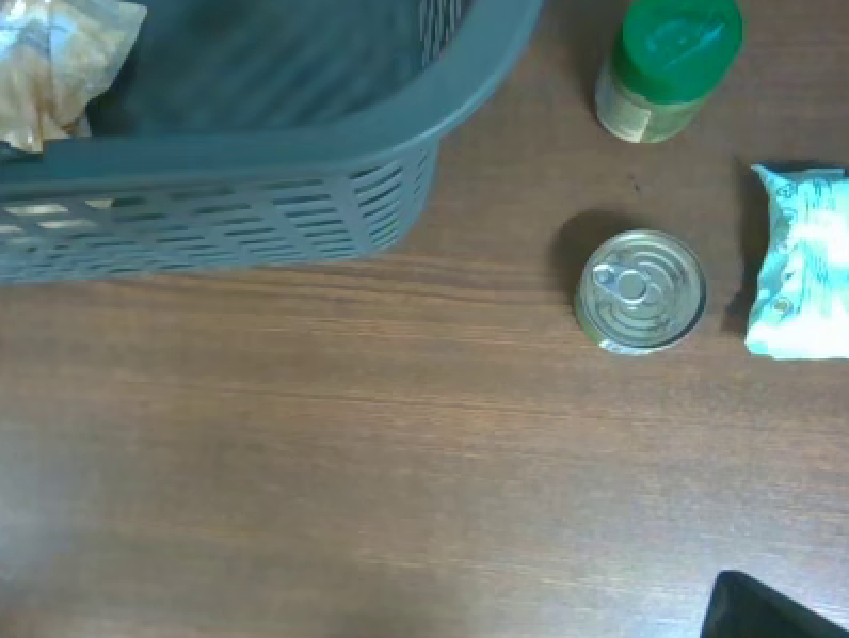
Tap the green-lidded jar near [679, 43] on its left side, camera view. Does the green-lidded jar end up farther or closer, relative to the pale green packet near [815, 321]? Closer.
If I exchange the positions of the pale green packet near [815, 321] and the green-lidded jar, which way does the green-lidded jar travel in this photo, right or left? Right.
